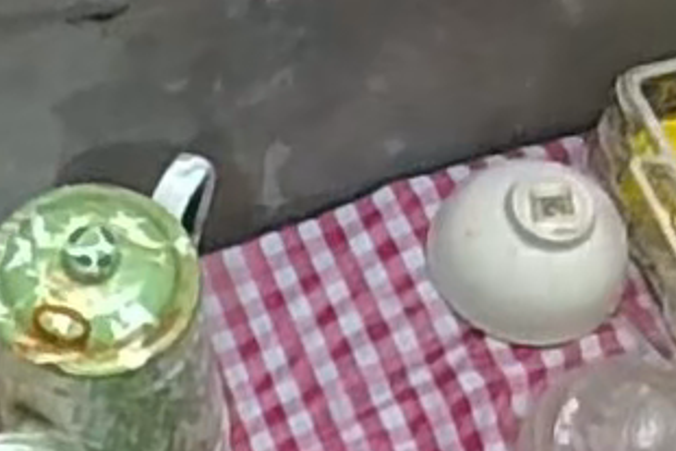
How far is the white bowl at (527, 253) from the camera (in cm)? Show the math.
Endpoints: (425, 251), (629, 251)
Real size ≈ 11.4 cm
Apparent size = 629 - 425 = 204 px
Focal length ≈ 1380 px
Distance = focal length * real size / apparent size = 1380 * 11.4 / 204 = 77.1 cm
